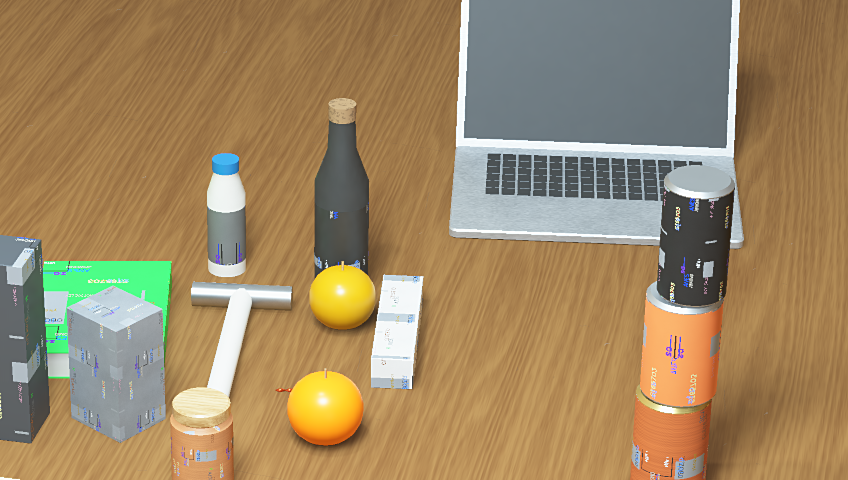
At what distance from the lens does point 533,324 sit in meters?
2.938

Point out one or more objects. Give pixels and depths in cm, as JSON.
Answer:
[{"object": "box", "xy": [116, 363], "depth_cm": 265.9}, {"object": "can", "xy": [680, 352], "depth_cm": 253.9}]

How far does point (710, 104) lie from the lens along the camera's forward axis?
3302mm

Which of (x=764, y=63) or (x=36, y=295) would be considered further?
(x=764, y=63)

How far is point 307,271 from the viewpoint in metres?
3.037

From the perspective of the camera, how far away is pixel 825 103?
347.7cm

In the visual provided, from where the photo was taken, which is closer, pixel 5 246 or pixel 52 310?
pixel 5 246

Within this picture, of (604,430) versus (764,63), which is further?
(764,63)

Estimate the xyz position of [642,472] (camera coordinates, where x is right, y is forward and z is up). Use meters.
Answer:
(0.214, 2.617, -0.227)

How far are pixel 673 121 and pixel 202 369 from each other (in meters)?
0.770

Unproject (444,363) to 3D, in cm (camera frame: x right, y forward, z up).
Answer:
(2.2, 285.8, -13.2)

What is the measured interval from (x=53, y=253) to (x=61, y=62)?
0.544m

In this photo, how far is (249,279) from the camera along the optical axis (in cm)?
301.7

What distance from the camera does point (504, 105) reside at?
331.0 centimetres

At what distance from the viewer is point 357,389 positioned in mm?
2697

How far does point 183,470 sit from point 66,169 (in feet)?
2.518

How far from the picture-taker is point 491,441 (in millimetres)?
2720

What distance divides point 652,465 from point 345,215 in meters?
0.504
